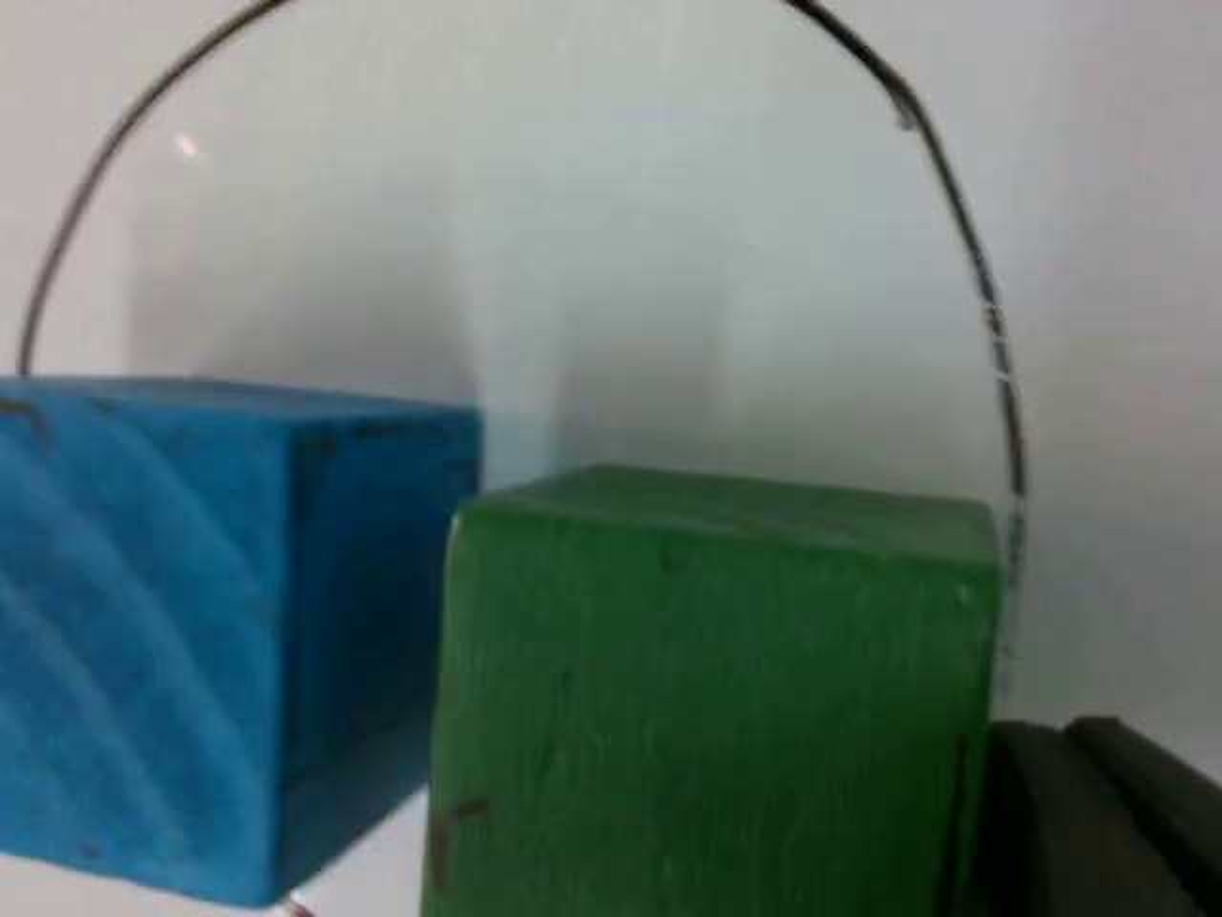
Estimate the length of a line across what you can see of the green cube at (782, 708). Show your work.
Physical span ≈ 4.9 cm
Opposite edges: (442, 686), (985, 722)
Apparent span = sqrt((985 - 442)^2 + (722 - 686)^2) = 544 px
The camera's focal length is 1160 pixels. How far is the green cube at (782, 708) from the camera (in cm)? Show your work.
Distance = focal length * physical span / apparent span = 1160 * 4.9 / 544 = 10.4 cm
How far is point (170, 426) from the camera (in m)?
0.118
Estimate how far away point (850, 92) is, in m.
0.146
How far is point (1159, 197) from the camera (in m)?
0.137
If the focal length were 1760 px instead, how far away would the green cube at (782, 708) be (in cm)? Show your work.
Distance = focal length * physical span / apparent span = 1760 * 4.9 / 544 = 15.9 cm
